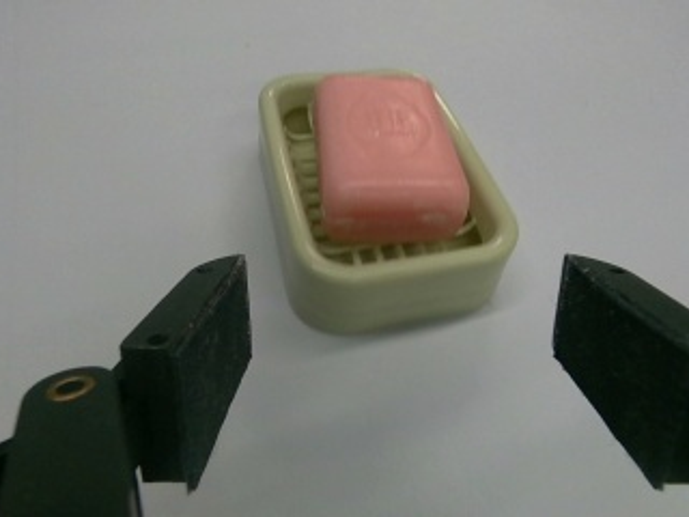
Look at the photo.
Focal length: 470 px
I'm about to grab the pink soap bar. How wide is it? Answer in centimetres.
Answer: 5.2
